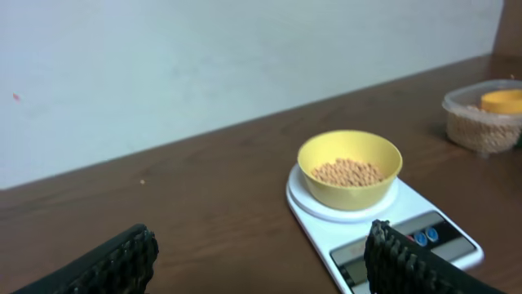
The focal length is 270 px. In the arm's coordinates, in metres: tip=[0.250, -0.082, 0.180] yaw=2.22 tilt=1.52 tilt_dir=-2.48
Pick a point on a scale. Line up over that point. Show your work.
Scale: at (336, 228)
Going straight down, the gripper lands: below the image
Error right in the image: about 0.063 m
Error up in the image: about 0.152 m
Image right, in the arm's axes = (cos(yaw), sin(yaw)) = (cos(2.22), sin(2.22)) = (-0.605, 0.797)
Image up, in the arm's axes = (-sin(yaw), cos(yaw)) = (-0.797, -0.605)
Move = error right * image right + error up * image up = 0.063 * (-0.605, 0.797) + 0.152 * (-0.797, -0.605) = (-0.159, -0.042) m
Target = tip + move = (0.250, -0.082) + (-0.159, -0.042) = (0.091, -0.124) m
Length of the move = sqrt((-0.159)^2 + (-0.042)^2) = 0.164 m
Lined up to begin with (within 0.02 m)? 0.164 >= 0.02, so no
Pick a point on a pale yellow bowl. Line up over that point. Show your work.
Pale yellow bowl: at (357, 145)
Going straight down, the gripper lands: below the image
Error right in the image: about 0.114 m
Error up in the image: about 0.250 m
Image right, in the arm's axes = (cos(yaw), sin(yaw)) = (cos(2.22), sin(2.22)) = (-0.605, 0.797)
Image up, in the arm's axes = (-sin(yaw), cos(yaw)) = (-0.797, -0.605)
Move = error right * image right + error up * image up = 0.114 * (-0.605, 0.797) + 0.250 * (-0.797, -0.605) = (-0.268, -0.060) m
Target = tip + move = (0.250, -0.082) + (-0.268, -0.060) = (-0.018, -0.142) m
Length of the move = sqrt((-0.268)^2 + (-0.060)^2) = 0.275 m
Lined up to begin with (within 0.02 m)? 0.275 >= 0.02, so no
